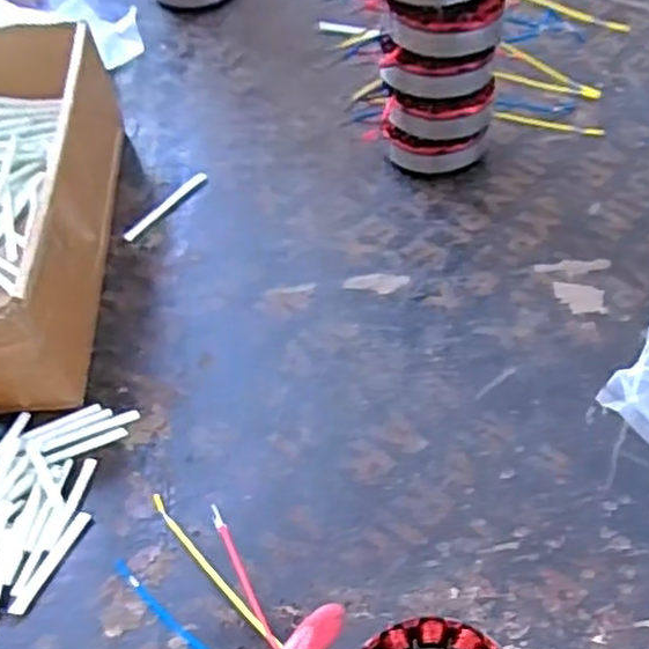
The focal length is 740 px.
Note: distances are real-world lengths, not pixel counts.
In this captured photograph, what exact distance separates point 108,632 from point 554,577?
248 millimetres

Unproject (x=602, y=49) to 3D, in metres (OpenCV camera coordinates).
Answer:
(0.269, -0.252, 0.742)

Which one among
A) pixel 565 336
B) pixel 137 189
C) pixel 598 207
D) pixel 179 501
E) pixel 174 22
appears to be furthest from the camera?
pixel 174 22

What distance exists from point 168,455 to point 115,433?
39 mm

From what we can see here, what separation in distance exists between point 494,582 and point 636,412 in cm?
12.2

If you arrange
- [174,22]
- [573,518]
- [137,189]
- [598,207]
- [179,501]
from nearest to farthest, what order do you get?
[573,518], [179,501], [598,207], [137,189], [174,22]

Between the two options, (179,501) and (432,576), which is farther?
(179,501)

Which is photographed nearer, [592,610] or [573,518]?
[592,610]

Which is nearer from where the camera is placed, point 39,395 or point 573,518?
point 573,518

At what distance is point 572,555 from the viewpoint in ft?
1.282

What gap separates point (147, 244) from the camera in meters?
0.621

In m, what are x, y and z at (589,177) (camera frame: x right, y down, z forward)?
(0.219, -0.115, 0.617)

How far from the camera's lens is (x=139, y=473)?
0.471 m

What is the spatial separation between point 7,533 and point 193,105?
0.435 m

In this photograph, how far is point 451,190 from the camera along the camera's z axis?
0.627m

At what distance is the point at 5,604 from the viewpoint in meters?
0.419

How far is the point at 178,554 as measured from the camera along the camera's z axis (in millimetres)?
426

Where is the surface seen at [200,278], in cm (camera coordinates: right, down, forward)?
(-8.5, -2.6, 58.8)

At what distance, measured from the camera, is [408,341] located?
51.7 cm

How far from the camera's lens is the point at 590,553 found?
1.279ft

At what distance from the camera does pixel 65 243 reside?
0.517m

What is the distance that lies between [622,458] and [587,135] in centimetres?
31.7
